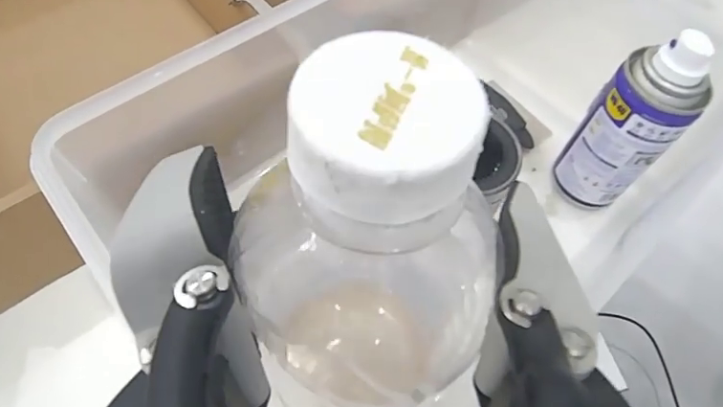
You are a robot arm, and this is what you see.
What depth does the camera see the white cap at 387,119 at (centimeters)? No need to be exact. Answer in a sentence.
From the viewpoint of this photo, the white cap at 387,119 is 8 centimeters away.
What does the white cap at 387,119 measure across (centimeters)? No need to be exact. Answer in a sentence.
The white cap at 387,119 has a width of 3 centimeters.
How far does the spray can at 659,91 extend at its longest (centimeters)? No need to be exact. Answer in a sentence.
At its longest, the spray can at 659,91 measures roughly 11 centimeters.
Tell me if the spray can at 659,91 is wider than 9 centimeters. (yes/no)
No.
Which one is farther, camera-wise: the bottle at 361,260 or the spray can at 659,91? Answer in a sentence.
Of the two, the bottle at 361,260 and the spray can at 659,91, the farther is the spray can.
